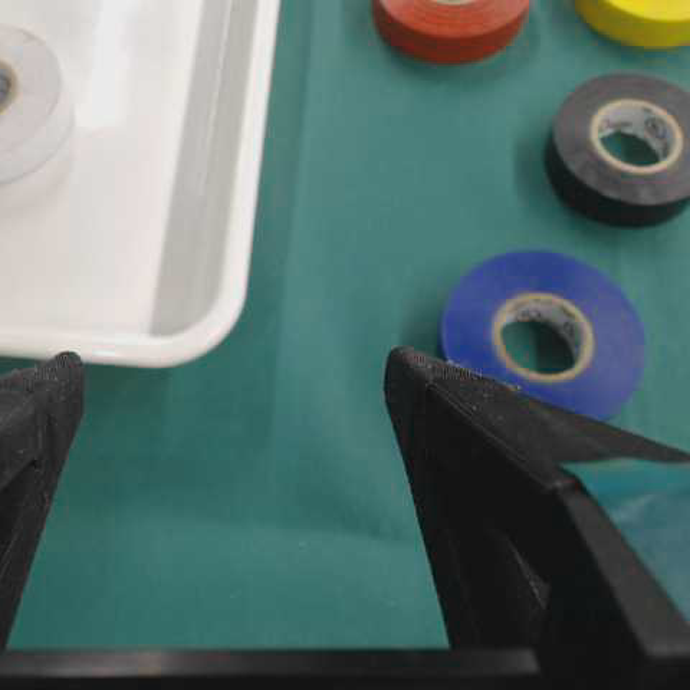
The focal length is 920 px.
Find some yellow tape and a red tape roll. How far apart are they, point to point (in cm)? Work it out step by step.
Yellow tape: at (634, 22), depth ≈ 40.3 cm
Red tape roll: at (449, 32), depth ≈ 40.2 cm
Offset in the image plane ≈ 8.3 cm
Depth offset = 40.3 - 40.2 = 0.1 cm
Distance = √(offset in the image plane² + depth offset²) = √(8.3² + 0.1²) = 8.3 cm
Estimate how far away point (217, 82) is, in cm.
41.9
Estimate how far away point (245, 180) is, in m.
0.350
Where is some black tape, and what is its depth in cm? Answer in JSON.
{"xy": [611, 194], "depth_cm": 36.3}
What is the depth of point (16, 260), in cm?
38.8
